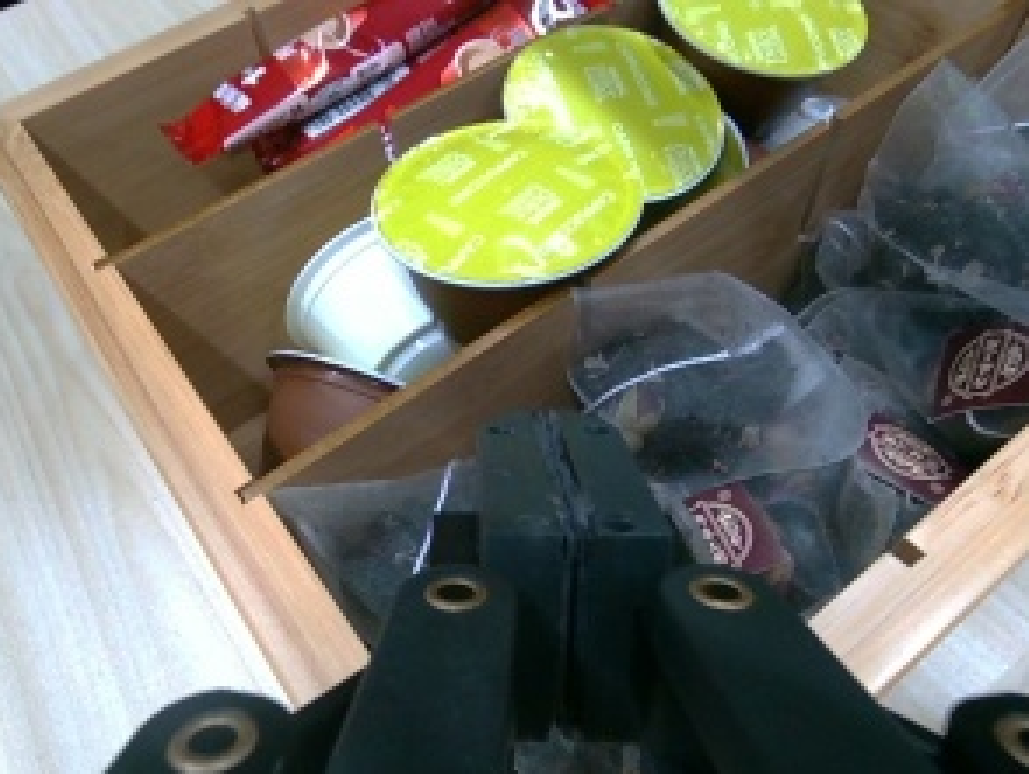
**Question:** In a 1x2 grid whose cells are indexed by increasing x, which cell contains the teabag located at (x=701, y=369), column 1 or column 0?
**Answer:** column 1

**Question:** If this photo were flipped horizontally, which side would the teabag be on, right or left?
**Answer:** left

